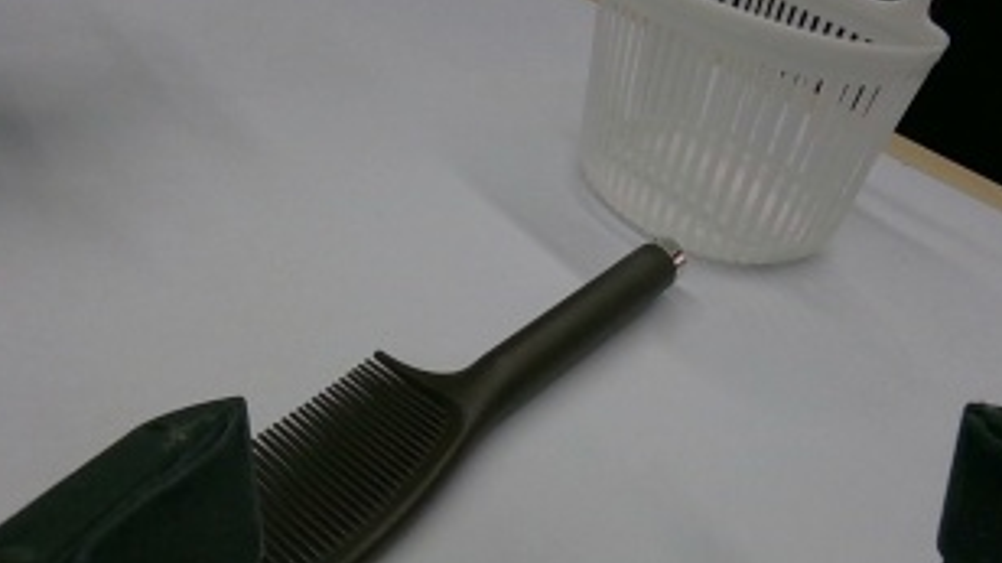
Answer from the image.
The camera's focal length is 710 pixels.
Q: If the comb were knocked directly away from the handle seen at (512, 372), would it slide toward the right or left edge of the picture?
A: left
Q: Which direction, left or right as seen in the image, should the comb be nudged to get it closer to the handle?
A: right
